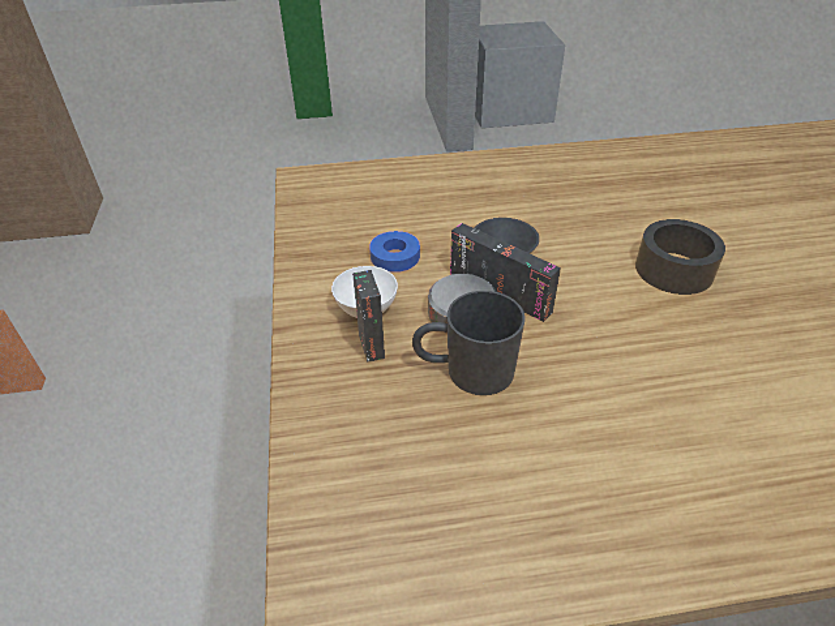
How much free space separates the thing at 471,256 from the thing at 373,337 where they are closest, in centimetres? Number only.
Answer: 14
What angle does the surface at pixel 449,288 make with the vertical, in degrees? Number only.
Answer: 90
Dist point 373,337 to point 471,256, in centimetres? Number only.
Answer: 18
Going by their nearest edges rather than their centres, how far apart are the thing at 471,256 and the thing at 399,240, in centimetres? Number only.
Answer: 5
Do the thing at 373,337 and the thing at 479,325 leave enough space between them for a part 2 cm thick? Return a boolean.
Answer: true
